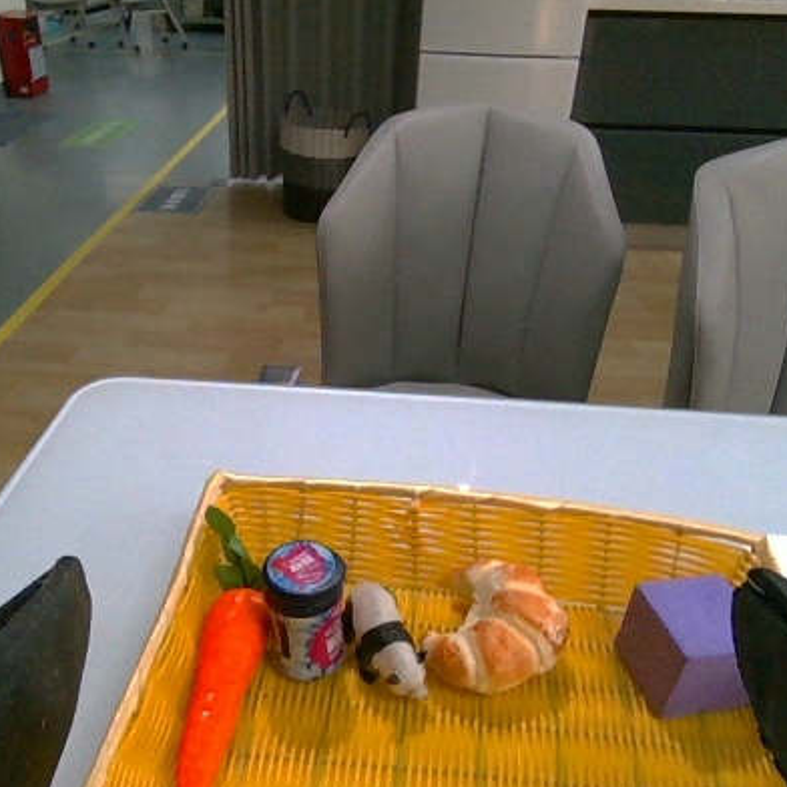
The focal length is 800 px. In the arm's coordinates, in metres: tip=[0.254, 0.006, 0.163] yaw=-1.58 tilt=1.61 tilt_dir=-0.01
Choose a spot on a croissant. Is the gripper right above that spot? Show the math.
Croissant: at (500, 631)
Spot straight below the gripper: below the image
Offset right in the image ≈ 0.101 m
Offset up in the image ≈ 0.286 m
Image right, in the arm's axes = (cos(yaw), sin(yaw)) = (cos(-1.58), sin(-1.58)) = (-0.009, -1.000)
Image up, in the arm's axes = (-sin(yaw), cos(yaw)) = (1.000, -0.009)
Move = offset right * image right + offset up * image up = 0.101 * (-0.009, -1.000) + 0.286 * (1.000, -0.009) = (0.285, -0.104) m
Goal = tip + move = (0.254, 0.006) + (0.285, -0.104) = (0.539, -0.098) m
Distance to move = sqrt(0.285^2 + (-0.104)^2) = 0.303 m
Lined up (within 0.02 m)? 0.303 >= 0.02, so no
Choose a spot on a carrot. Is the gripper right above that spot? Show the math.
Carrot: at (219, 705)
Spot straight below the gripper: below the image
Offset right in the image ≈ -0.062 m
Offset up in the image ≈ 0.244 m
Image right, in the arm's axes = (cos(yaw), sin(yaw)) = (cos(-1.58), sin(-1.58)) = (-0.009, -1.000)
Image up, in the arm's axes = (-sin(yaw), cos(yaw)) = (1.000, -0.009)
Move = offset right * image right + offset up * image up = -0.062 * (-0.009, -1.000) + 0.244 * (1.000, -0.009) = (0.245, 0.060) m
Goal = tip + move = (0.254, 0.006) + (0.245, 0.060) = (0.499, 0.066) m
Distance to move = sqrt(0.245^2 + 0.060^2) = 0.252 m
Lined up (within 0.02 m)? 0.252 >= 0.02, so no
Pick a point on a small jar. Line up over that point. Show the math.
Small jar: at (306, 609)
Spot straight below the gripper: below the image
Offset right in the image ≈ -0.016 m
Offset up in the image ≈ 0.273 m
Image right, in the arm's axes = (cos(yaw), sin(yaw)) = (cos(-1.58), sin(-1.58)) = (-0.009, -1.000)
Image up, in the arm's axes = (-sin(yaw), cos(yaw)) = (1.000, -0.009)
Move = offset right * image right + offset up * image up = -0.016 * (-0.009, -1.000) + 0.273 * (1.000, -0.009) = (0.273, 0.014) m
Goal = tip + move = (0.254, 0.006) + (0.273, 0.014) = (0.527, 0.020) m
Distance to move = sqrt(0.273^2 + 0.014^2) = 0.273 m
Lined up already (within 0.02 m)? 0.273 >= 0.02, so no
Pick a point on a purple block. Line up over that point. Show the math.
Purple block: at (681, 643)
Spot straight below the gripper: below the image
Offset right in the image ≈ 0.197 m
Offset up in the image ≈ 0.260 m
Image right, in the arm's axes = (cos(yaw), sin(yaw)) = (cos(-1.58), sin(-1.58)) = (-0.009, -1.000)
Image up, in the arm's axes = (-sin(yaw), cos(yaw)) = (1.000, -0.009)
Move = offset right * image right + offset up * image up = 0.197 * (-0.009, -1.000) + 0.260 * (1.000, -0.009) = (0.258, -0.199) m
Goal = tip + move = (0.254, 0.006) + (0.258, -0.199) = (0.512, -0.193) m
Distance to move = sqrt(0.258^2 + (-0.199)^2) = 0.326 m
Lined up already (within 0.02 m)? 0.326 >= 0.02, so no
